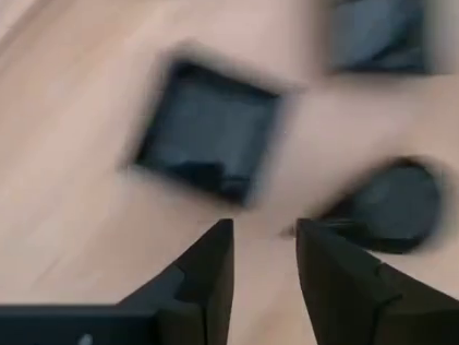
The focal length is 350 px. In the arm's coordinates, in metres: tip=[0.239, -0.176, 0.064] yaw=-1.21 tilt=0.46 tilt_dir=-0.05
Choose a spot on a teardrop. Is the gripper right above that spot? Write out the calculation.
Teardrop: at (396, 206)
Spot straight below the gripper: (226, 224)
Error right in the picture ~ 0.086 m
Error up in the picture ~ 0.008 m
Picture right, in the arm's axes = (cos(yaw), sin(yaw)) = (cos(-1.21), sin(-1.21)) = (0.353, -0.936)
Picture up, in the arm's axes = (-sin(yaw), cos(yaw)) = (0.936, 0.353)
Move = error right * picture right + error up * picture up = 0.086 * (0.353, -0.936) + 0.008 * (0.936, 0.353) = (0.038, -0.078) m
Target = tip + move = (0.239, -0.176) + (0.038, -0.078) = (0.277, -0.254) m
Distance to move = sqrt(0.038**2 + (-0.078)**2) = 0.087 m
Lined up (within 0.02 m)? 0.087 >= 0.02, so no
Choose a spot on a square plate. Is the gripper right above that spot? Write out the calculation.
Square plate: at (212, 130)
Spot straight below the gripper: (226, 224)
Error right in the picture ~ -0.009 m
Error up in the picture ~ 0.047 m
Picture right, in the arm's axes = (cos(yaw), sin(yaw)) = (cos(-1.21), sin(-1.21)) = (0.353, -0.936)
Picture up, in the arm's axes = (-sin(yaw), cos(yaw)) = (0.936, 0.353)
Move = error right * picture right + error up * picture up = -0.009 * (0.353, -0.936) + 0.047 * (0.936, 0.353) = (0.041, 0.025) m
Target = tip + move = (0.239, -0.176) + (0.041, 0.025) = (0.280, -0.151) m
Distance to move = sqrt(0.041**2 + 0.025**2) = 0.048 m
Lined up (within 0.02 m)? 0.048 >= 0.02, so no
